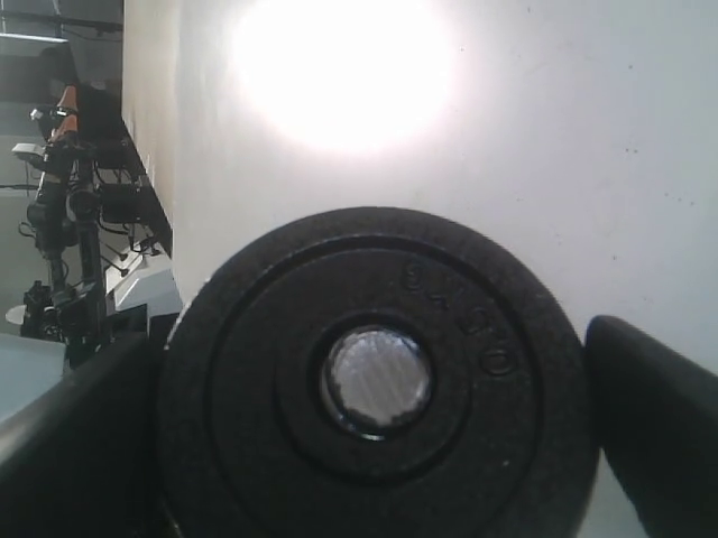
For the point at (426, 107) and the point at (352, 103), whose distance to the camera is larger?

The point at (352, 103) is the more distant one.

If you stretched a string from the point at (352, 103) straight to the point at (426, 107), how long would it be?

Close to 8.8 centimeters.

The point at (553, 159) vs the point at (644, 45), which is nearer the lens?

The point at (644, 45) is nearer the lens.

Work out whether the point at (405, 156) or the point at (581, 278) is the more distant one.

It's the point at (405, 156).

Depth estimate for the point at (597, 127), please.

Depth: 18.0 centimeters.

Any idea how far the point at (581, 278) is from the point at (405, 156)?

They're about 12.9 centimeters apart.

